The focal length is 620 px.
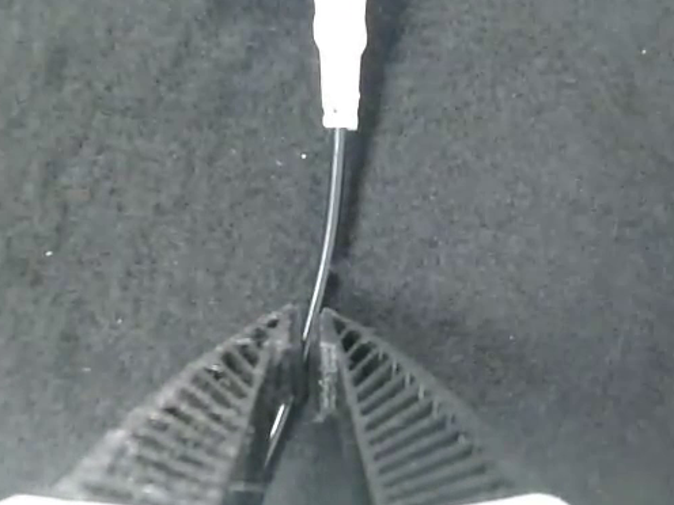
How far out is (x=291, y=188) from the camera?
141 millimetres

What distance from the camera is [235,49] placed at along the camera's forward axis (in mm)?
142

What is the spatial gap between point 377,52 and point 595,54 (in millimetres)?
52

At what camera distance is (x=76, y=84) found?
141 millimetres

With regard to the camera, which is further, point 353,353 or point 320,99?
point 320,99

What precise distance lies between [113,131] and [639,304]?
4.97 inches

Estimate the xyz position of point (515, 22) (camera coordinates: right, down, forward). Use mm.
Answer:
(42, -54, 144)

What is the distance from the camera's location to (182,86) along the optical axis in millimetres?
141

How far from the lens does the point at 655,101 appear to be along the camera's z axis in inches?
5.67

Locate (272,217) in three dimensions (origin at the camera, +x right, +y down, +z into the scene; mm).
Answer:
(-15, -8, 140)

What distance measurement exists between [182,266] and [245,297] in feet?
0.051

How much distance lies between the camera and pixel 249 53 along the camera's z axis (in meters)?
0.142

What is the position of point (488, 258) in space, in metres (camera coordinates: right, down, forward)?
(0.035, 0.001, 0.141)

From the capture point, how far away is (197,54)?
14.2cm

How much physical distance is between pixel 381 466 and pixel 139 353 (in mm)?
71

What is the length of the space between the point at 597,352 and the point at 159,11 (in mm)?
127

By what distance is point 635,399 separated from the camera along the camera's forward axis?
14.0 cm

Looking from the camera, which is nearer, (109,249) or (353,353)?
(353,353)

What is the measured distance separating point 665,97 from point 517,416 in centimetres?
8.2

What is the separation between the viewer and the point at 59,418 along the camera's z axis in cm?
13.7

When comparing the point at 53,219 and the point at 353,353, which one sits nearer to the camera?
the point at 353,353
